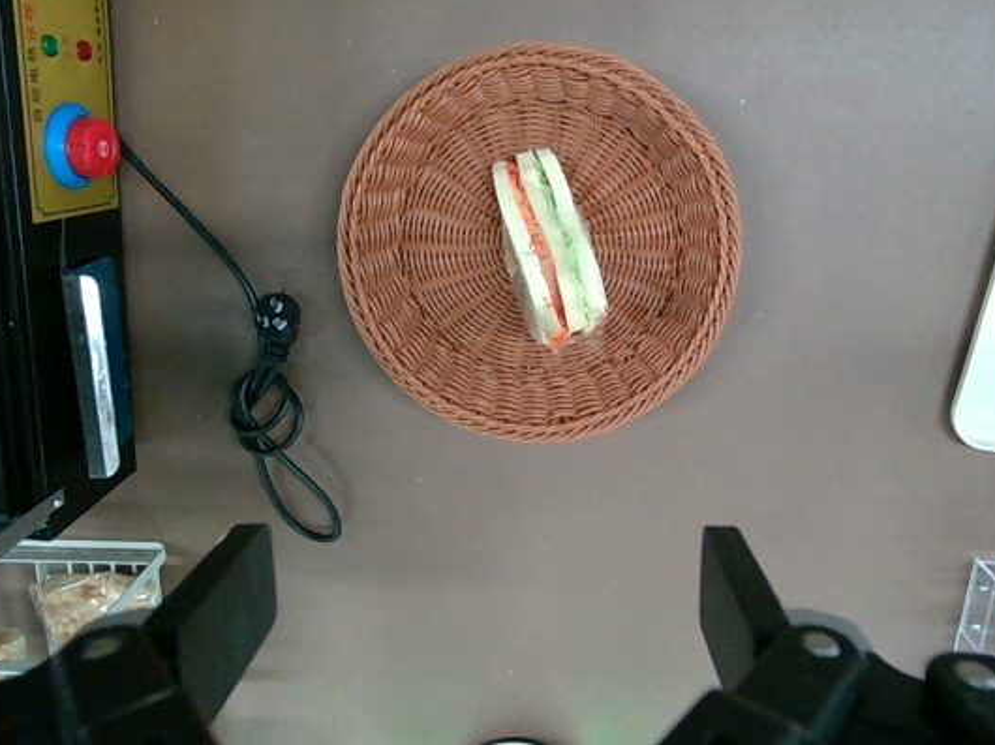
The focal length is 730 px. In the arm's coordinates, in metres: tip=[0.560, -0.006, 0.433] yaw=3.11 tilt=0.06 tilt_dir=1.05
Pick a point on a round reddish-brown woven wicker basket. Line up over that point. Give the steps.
Round reddish-brown woven wicker basket: at (413, 248)
Where the gripper would land: (539, 278)
Offset right in the image ~ -0.101 m
Offset up in the image ~ 0.008 m
Image right, in the arm's axes = (cos(yaw), sin(yaw)) = (cos(3.11), sin(3.11)) = (-1.000, 0.032)
Image up, in the arm's axes = (-sin(yaw), cos(yaw)) = (-0.032, -1.000)
Move = offset right * image right + offset up * image up = -0.101 * (-1.000, 0.032) + 0.008 * (-0.032, -1.000) = (0.101, -0.011) m
New position = tip + move = (0.560, -0.006) + (0.101, -0.011) = (0.661, -0.017) m
Length of the move = sqrt(0.101**2 + (-0.011)**2) = 0.102 m
Lined up already (within 0.02 m)? 0.102 >= 0.02, so no
